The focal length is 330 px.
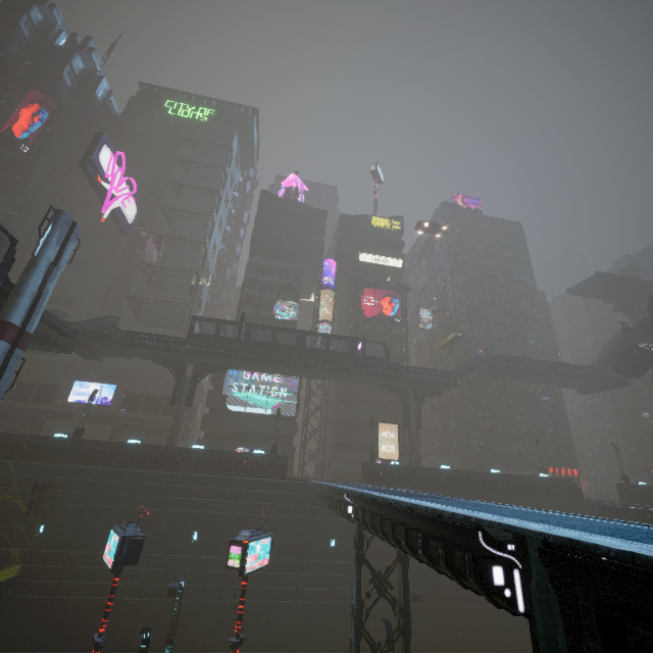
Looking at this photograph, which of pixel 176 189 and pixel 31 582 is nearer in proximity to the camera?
pixel 31 582

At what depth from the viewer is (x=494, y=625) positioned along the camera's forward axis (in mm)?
28562

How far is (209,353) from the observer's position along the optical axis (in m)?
34.3

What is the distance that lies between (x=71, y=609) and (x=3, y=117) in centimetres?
7847

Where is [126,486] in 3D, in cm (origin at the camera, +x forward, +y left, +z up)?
(2761, 1695, -1350)

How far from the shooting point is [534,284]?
199ft

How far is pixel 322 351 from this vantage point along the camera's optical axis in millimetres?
36312

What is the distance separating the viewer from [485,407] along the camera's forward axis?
49.0m

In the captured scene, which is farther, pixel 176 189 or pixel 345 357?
pixel 176 189

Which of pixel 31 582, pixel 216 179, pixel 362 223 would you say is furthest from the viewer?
pixel 216 179

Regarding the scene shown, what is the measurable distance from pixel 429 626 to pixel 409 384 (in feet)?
71.5

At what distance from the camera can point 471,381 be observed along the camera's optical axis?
159 ft

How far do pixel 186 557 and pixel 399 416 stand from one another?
29.2m

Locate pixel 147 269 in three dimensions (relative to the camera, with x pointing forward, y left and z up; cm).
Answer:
(5259, 2884, 912)

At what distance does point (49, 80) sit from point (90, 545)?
253 ft

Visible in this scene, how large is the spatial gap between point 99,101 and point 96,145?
36.6 metres

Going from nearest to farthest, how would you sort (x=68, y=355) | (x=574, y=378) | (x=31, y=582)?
(x=31, y=582) → (x=574, y=378) → (x=68, y=355)

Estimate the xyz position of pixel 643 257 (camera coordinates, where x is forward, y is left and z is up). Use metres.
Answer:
(71.19, -69.07, 15.02)

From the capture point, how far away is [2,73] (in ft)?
200

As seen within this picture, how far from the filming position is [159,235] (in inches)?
2170

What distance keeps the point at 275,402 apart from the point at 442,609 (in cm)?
2643

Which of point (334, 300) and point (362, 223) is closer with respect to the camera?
point (334, 300)

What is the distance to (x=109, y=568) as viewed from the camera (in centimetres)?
1545
